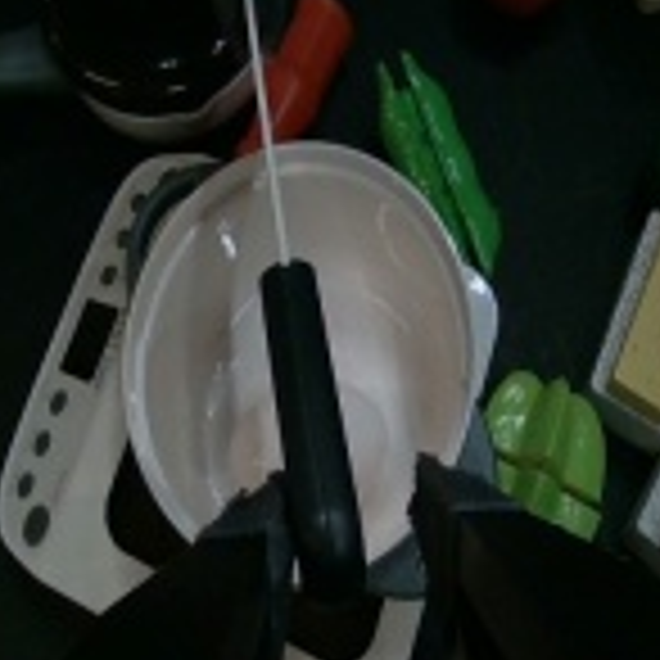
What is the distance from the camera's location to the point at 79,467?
283mm

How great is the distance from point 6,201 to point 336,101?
167mm

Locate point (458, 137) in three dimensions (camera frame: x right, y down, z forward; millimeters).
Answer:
(58, -64, 326)

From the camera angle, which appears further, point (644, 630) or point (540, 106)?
point (540, 106)

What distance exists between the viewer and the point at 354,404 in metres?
0.246

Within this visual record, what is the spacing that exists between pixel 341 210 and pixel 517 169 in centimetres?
12.7

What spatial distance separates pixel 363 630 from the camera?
10.04 inches

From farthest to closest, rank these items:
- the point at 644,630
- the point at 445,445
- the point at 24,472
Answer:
the point at 24,472 → the point at 445,445 → the point at 644,630

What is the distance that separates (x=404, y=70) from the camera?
33.3cm

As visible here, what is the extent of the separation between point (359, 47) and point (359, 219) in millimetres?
144

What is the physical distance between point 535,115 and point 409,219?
13.9 centimetres

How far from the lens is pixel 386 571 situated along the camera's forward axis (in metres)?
0.208

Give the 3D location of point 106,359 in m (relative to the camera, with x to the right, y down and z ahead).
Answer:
(-0.095, 0.010, 0.300)

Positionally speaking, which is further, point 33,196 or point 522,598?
point 33,196

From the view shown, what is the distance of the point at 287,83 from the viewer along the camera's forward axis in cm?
33.7

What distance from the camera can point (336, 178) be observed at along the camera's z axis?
248 mm

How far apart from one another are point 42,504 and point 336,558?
193 mm

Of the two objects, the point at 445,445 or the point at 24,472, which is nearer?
the point at 445,445

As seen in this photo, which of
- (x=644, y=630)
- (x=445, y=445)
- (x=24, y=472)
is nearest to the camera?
(x=644, y=630)

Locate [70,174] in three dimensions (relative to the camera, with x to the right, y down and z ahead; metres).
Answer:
(-0.129, -0.058, 0.357)

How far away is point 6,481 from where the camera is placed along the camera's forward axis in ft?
0.944

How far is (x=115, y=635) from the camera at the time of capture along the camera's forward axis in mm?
84

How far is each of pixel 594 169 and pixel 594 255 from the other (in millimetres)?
35
